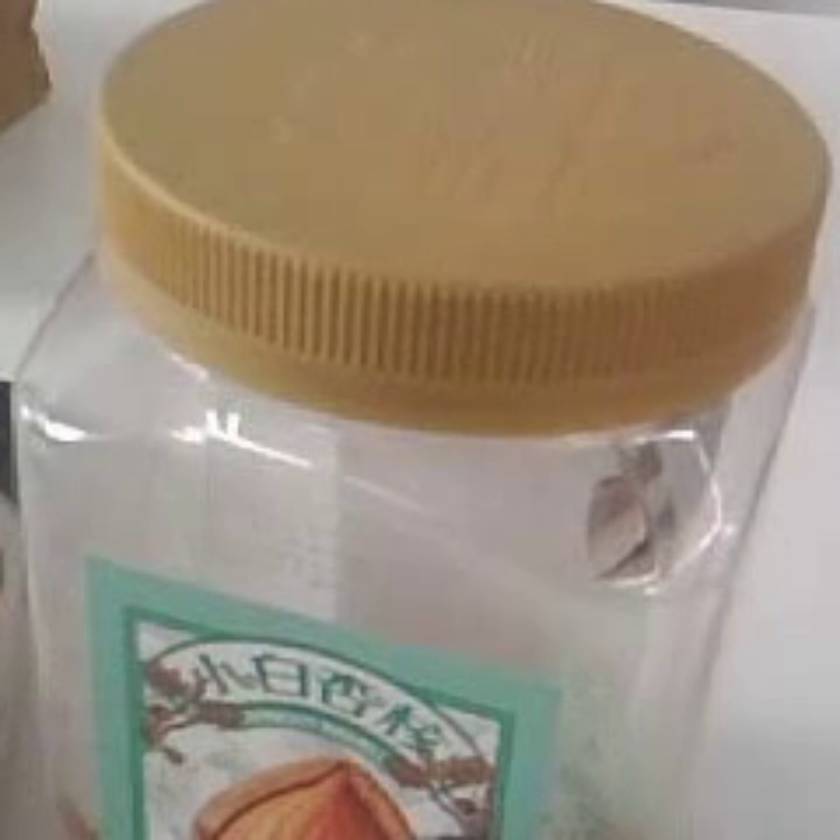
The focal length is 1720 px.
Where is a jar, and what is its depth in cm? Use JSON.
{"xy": [400, 404], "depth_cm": 17.7}
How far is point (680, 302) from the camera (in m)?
0.177
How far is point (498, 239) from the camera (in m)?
0.176
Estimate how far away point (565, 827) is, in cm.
21.7
